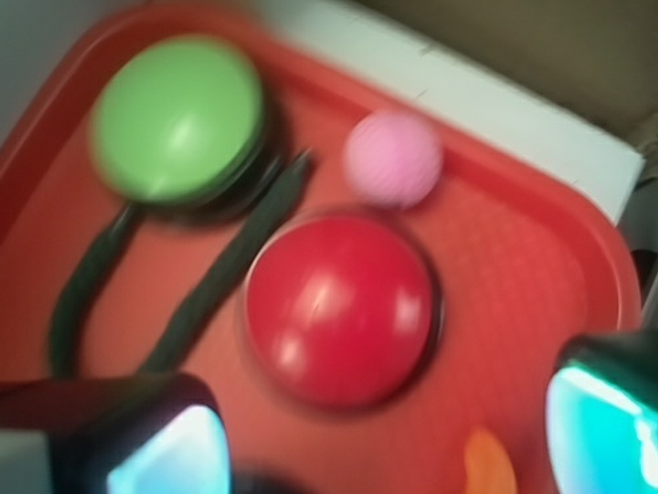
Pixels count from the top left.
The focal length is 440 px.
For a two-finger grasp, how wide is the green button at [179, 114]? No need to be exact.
around 77 mm
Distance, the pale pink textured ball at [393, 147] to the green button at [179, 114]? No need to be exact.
around 88 mm
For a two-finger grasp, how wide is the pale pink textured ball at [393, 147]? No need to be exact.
around 41 mm
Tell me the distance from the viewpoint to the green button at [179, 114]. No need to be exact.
around 172 mm
